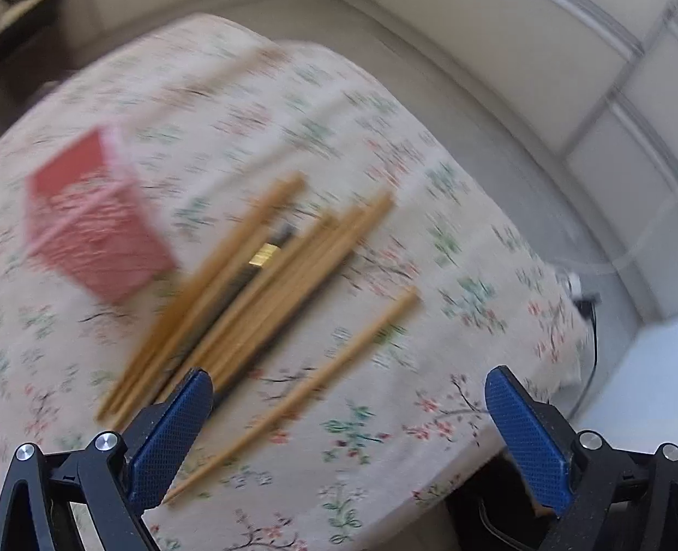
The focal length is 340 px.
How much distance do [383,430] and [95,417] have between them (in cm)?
20.7

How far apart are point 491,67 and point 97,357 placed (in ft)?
2.805

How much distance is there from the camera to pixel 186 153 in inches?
10.81

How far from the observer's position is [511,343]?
0.746 ft

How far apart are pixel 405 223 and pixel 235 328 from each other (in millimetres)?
150

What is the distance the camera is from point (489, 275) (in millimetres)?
248

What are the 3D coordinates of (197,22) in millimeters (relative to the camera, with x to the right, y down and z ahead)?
(-218, -384, 369)

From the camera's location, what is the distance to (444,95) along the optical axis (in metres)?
0.743

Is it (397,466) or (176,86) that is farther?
(176,86)

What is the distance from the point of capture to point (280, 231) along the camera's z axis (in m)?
0.247

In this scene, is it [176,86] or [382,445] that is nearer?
[382,445]

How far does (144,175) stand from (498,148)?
0.723 m

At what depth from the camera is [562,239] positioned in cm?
60.3

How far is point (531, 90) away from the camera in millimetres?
547

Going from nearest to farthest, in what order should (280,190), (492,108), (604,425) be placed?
(280,190), (604,425), (492,108)

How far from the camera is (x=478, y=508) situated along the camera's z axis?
1.127 feet

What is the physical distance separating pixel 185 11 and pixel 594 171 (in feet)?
4.336

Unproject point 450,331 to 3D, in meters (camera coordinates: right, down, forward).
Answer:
(0.079, 0.040, 0.229)

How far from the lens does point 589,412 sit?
1.491 feet

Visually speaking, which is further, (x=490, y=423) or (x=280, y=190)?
(x=280, y=190)

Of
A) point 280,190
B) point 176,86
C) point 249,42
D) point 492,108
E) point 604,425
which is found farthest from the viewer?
point 492,108

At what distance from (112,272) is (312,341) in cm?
14.7

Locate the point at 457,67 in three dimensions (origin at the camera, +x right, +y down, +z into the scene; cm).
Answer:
(30.3, -54.2, 71.3)
